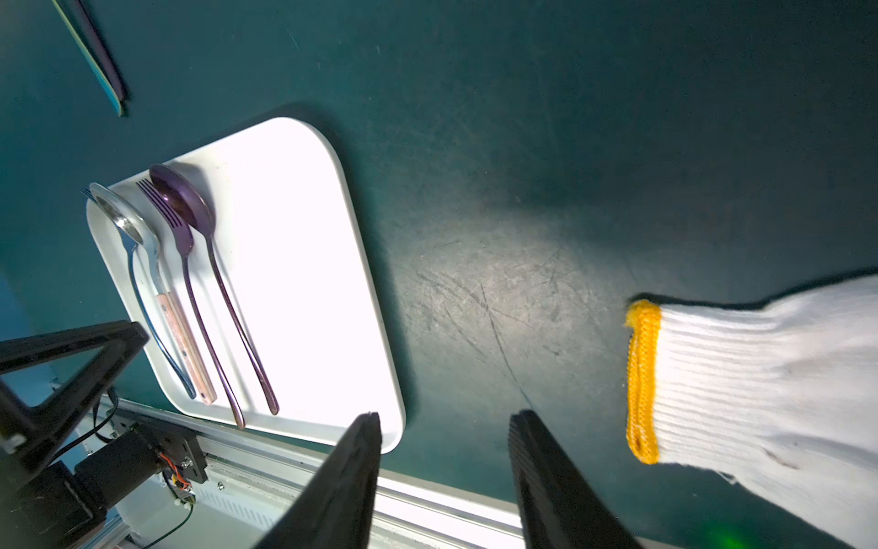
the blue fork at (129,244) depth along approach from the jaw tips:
21 cm
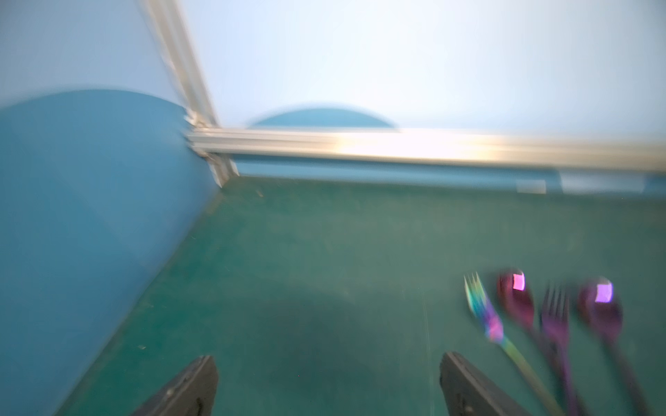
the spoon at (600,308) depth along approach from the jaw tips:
10 cm
